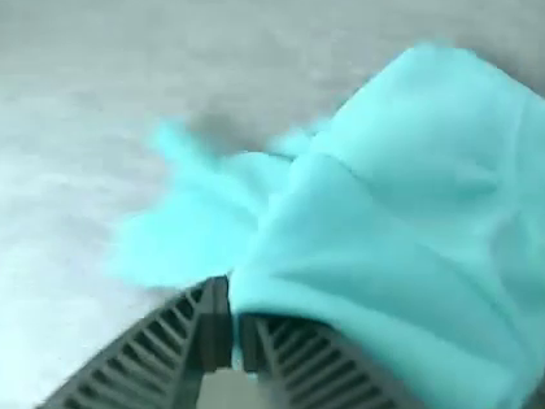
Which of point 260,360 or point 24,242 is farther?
point 24,242

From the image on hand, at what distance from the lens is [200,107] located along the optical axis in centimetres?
33.2

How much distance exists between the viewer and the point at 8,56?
15.15 inches

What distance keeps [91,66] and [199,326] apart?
288 millimetres

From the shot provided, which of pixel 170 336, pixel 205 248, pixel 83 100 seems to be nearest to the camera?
pixel 170 336

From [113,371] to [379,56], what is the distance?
0.810ft

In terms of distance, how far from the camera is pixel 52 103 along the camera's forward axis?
1.197 feet

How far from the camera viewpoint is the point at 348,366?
3.98 inches

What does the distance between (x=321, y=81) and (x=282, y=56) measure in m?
0.03

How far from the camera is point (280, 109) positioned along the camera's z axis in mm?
316

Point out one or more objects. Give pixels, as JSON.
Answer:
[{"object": "teal shirt", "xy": [437, 259]}]

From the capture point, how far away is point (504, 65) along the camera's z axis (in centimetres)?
28.5

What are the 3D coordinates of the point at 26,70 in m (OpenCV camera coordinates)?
(-0.159, -0.087, 0.377)

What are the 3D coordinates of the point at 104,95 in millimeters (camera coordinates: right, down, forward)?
(-102, -66, 354)

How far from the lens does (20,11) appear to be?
391mm

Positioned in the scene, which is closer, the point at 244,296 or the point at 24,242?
the point at 244,296

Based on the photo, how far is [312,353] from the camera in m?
0.11

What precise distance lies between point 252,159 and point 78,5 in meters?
0.18
